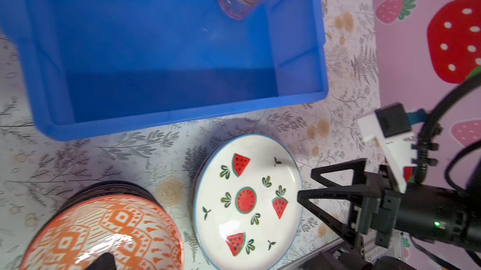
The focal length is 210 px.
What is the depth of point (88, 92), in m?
0.257
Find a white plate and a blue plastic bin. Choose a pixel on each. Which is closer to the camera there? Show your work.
White plate: pixel (226, 217), depth ≈ 32.4 cm
Blue plastic bin: pixel (136, 55), depth ≈ 28.1 cm
Comparison: 28.1 < 32.4
Closer: blue plastic bin
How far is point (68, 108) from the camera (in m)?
0.234
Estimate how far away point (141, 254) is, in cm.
21.8
